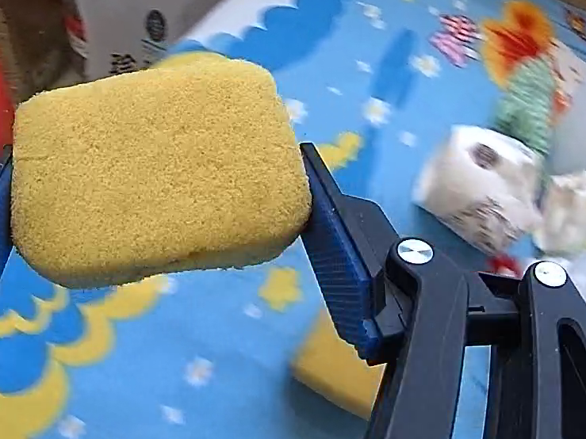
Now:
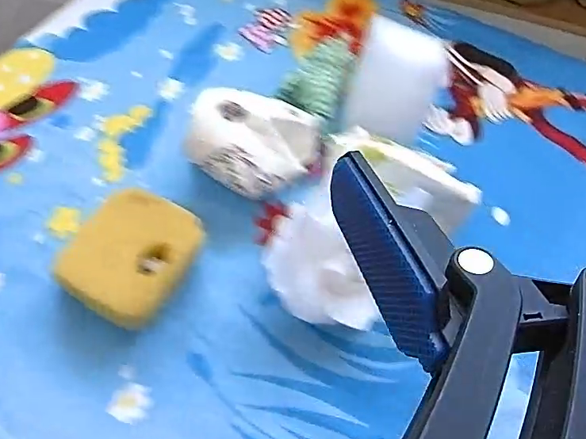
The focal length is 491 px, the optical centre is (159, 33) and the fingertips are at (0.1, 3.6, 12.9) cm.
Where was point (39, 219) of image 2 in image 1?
[251, 285]
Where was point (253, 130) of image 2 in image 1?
[504, 178]
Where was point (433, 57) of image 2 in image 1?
out of view
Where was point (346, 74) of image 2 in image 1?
[554, 104]
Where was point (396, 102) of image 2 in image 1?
out of view
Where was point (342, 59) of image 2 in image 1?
[549, 86]
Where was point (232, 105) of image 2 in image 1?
[484, 149]
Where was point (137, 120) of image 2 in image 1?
[348, 151]
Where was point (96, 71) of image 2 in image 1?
[287, 85]
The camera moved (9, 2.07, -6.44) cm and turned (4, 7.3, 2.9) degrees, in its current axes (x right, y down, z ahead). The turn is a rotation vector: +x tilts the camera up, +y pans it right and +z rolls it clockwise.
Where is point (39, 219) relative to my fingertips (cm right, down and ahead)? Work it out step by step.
Match in image 1: (251, 285)
Lens distortion: too large to triangulate
Depth ≈ 25.8 cm
Right of the camera ≈ -6.8 cm
Down from the camera ≈ 10.5 cm
Offset = (right, down, depth) - fingertips = (-6.8, 10.5, 25.8) - (0.1, 3.6, 12.9) = (-6.9, 6.9, 12.9) cm
If I closed now, would that point be between the fingertips? no
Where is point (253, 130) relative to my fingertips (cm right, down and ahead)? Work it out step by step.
Match in image 1: (504, 178)
Lens distortion: too large to triangulate
Depth ≈ 26.0 cm
Right of the camera ≈ 5.1 cm
Down from the camera ≈ 5.3 cm
Offset = (right, down, depth) - fingertips = (5.1, 5.3, 26.0) - (0.1, 3.6, 12.9) = (5.0, 1.7, 13.1) cm
If I closed now, would that point be between the fingertips? no
